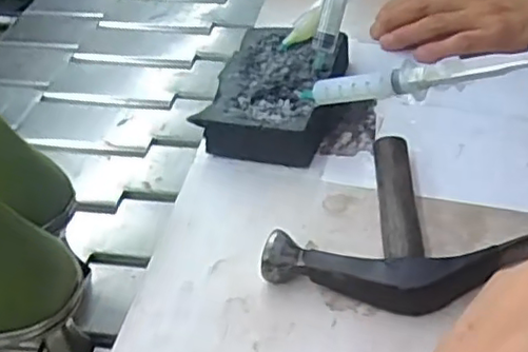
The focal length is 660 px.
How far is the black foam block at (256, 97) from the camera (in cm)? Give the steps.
Edges: (311, 40), (233, 158)
Actual size ≈ 10.6 cm
Size in the image = √((311 − 233)² + (158 − 40)²) = 141 px
Distance from the camera = focal length × actual size / size in the image = 660 × 10.6 / 141 = 49.6 cm
